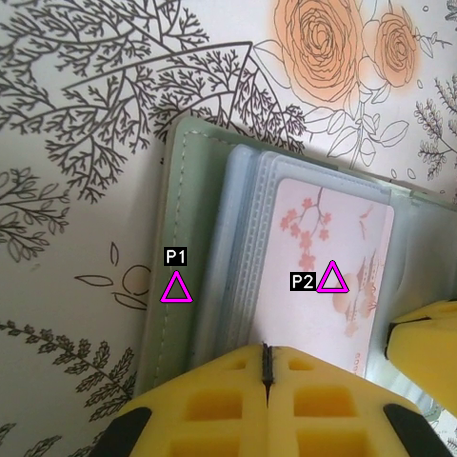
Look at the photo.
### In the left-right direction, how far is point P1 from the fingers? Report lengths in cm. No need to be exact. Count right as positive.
-2

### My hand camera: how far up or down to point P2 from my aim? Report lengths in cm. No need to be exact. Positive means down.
-1

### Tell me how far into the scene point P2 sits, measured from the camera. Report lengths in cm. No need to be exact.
11

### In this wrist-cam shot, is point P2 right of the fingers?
Yep

